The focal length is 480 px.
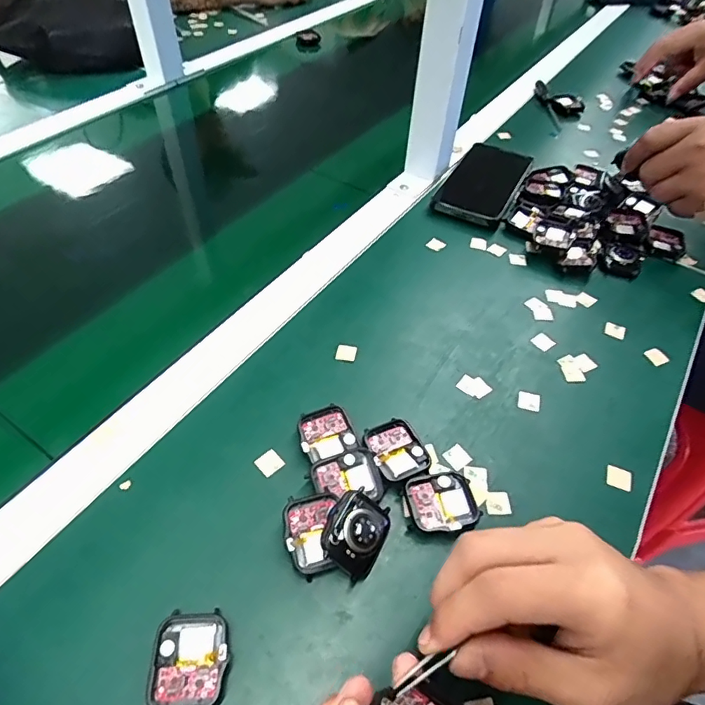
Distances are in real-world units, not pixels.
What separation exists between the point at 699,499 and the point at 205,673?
954 millimetres

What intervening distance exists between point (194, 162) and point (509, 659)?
2.729 ft

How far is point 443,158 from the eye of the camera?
1.848ft

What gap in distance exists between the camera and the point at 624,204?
553 millimetres

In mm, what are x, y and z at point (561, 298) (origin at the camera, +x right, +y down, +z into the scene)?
(194, -49, 457)

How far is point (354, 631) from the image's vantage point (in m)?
0.269

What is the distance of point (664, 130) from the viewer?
1.495ft

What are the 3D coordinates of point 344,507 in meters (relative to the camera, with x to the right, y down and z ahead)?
(-0.005, 0.093, 0.288)

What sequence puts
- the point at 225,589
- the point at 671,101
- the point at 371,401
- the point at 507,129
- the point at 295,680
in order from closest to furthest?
the point at 295,680
the point at 225,589
the point at 371,401
the point at 507,129
the point at 671,101

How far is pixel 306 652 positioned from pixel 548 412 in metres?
0.237

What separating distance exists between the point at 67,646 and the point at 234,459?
0.135 meters

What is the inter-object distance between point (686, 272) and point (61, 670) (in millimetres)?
600

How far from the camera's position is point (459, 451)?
13.52 inches

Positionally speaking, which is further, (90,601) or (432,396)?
(432,396)

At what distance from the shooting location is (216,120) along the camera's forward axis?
50.49 inches

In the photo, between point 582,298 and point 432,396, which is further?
point 582,298

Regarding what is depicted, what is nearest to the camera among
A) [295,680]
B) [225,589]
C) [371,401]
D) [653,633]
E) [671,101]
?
[653,633]

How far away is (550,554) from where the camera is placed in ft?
0.715

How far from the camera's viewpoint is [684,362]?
0.409 metres

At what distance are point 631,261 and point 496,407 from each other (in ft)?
0.766

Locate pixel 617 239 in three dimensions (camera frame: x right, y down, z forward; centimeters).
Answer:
(26.8, -11.4, 50.0)

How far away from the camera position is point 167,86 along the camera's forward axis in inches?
28.36

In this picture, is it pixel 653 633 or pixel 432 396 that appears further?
pixel 432 396
